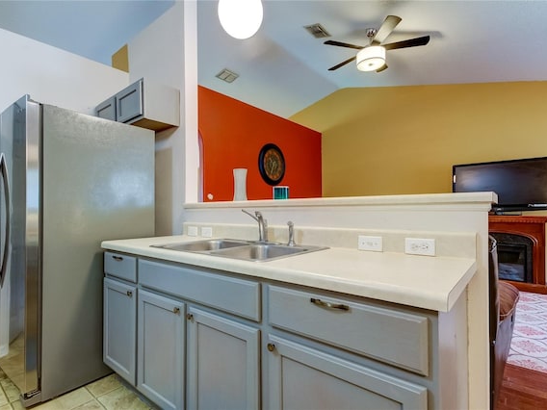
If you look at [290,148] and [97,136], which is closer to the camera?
[97,136]

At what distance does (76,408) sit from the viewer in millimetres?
1649

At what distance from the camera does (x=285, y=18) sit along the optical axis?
358 centimetres

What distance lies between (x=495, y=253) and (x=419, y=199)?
18.2 inches

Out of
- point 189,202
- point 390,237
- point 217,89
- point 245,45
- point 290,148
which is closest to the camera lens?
point 390,237

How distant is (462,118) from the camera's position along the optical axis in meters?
4.80

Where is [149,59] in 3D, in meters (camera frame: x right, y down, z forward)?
(-1.17, -1.39, 2.79)

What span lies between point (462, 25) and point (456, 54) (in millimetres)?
823

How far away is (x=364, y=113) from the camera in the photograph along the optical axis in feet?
19.4

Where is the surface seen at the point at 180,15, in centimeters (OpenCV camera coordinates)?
(-78, -160, 248)

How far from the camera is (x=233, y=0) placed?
165 cm

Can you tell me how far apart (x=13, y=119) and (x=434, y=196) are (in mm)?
2331

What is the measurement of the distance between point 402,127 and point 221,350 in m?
5.40

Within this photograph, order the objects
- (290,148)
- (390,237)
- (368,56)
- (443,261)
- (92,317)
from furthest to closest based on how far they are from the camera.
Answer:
(290,148) > (368,56) > (92,317) > (390,237) > (443,261)

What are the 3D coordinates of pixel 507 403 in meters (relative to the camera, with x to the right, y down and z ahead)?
(1.35, 1.14, 1.70)

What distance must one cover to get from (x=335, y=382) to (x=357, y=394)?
7 cm

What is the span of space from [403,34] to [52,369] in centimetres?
455

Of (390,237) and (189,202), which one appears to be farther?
(189,202)

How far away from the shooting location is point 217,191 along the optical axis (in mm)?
4177

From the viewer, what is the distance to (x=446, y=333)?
845mm

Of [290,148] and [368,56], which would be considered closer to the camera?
[368,56]

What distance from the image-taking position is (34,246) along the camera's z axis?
166 cm

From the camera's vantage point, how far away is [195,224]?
230 cm
